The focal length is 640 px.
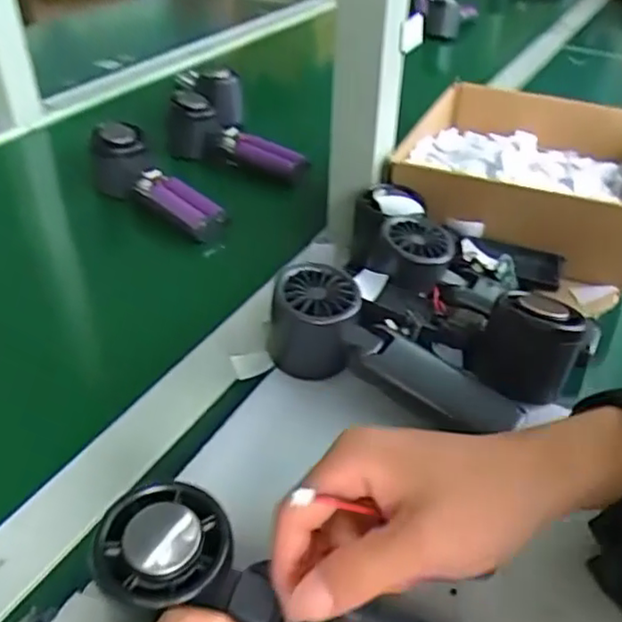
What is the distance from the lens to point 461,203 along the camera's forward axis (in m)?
0.503

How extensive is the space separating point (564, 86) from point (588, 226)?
0.658 metres

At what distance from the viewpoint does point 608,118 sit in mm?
630

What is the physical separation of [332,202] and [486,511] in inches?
14.25

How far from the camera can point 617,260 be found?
483mm

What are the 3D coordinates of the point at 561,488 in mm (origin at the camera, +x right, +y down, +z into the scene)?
(98, 69, 250)

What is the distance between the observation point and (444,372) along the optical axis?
380mm

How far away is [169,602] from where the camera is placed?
0.793 ft

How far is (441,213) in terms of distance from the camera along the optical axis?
0.516m

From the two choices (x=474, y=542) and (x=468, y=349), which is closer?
(x=474, y=542)

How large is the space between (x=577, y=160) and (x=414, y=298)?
26.2 cm

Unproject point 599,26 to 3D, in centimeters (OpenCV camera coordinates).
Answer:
(54.3, -53.6, 120.8)

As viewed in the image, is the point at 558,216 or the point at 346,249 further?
the point at 346,249

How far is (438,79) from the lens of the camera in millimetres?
1075

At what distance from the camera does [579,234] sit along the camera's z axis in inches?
18.93

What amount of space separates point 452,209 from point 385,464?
0.991ft

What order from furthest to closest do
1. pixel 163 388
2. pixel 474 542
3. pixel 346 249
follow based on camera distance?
pixel 346 249 → pixel 163 388 → pixel 474 542

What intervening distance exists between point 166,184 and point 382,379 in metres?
0.308

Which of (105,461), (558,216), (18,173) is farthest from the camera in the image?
(18,173)

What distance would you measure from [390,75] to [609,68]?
2.303ft

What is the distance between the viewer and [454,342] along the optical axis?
0.404m

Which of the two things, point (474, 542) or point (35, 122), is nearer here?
point (474, 542)

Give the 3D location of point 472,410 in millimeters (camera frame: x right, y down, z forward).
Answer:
(93, 57, 368)
